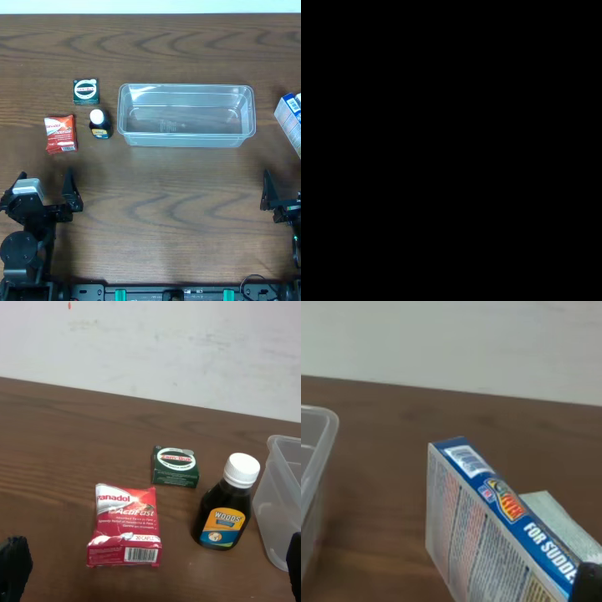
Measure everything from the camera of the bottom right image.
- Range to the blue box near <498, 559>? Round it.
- Depth: 10 inches.
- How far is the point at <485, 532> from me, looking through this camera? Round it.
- It's roughly 10 inches from the lens.
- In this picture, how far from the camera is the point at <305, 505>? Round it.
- 9 inches.
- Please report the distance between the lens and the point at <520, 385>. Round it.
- Depth: 25 inches.
